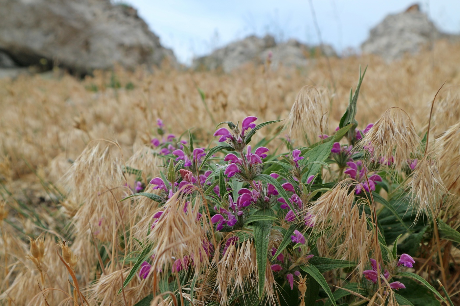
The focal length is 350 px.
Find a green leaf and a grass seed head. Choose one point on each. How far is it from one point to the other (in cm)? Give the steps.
Green leaf: at (262, 245), depth ≈ 30.9 cm
Grass seed head: at (392, 138), depth ≈ 33.6 cm
Gap across the image ≈ 15.8 cm
Depth gap = 33.6 − 30.9 = 2.7 cm
Total distance = √(gap across the image² + depth gap²) = √(15.8² + 2.7²) = 16.0 cm
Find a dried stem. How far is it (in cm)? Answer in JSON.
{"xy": [430, 115], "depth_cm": 38.1}
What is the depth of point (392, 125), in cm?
34.3
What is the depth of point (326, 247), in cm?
36.3
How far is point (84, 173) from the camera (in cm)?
42.2
